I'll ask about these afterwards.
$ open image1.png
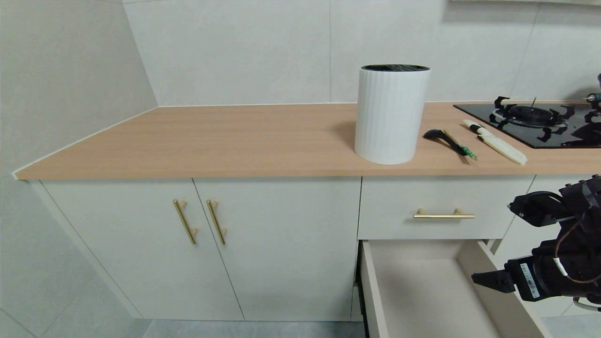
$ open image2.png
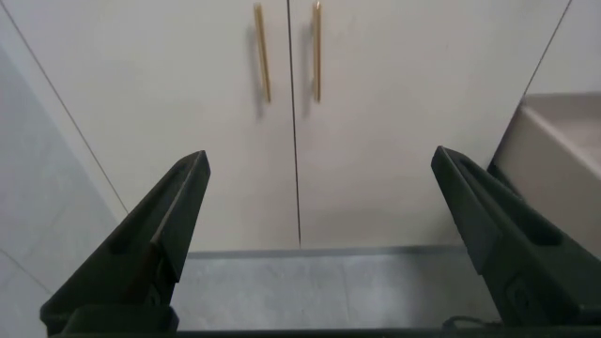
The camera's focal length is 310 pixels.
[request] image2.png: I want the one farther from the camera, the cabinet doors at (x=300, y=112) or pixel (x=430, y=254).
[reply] Pixel (x=430, y=254).
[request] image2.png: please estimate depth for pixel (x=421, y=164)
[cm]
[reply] Around 62.2 cm.
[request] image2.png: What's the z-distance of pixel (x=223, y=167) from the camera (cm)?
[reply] Around 61.2 cm.
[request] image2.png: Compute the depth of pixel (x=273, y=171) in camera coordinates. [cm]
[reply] Around 62.8 cm.
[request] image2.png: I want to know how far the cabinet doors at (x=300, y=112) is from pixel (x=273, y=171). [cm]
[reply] Around 14.7 cm.
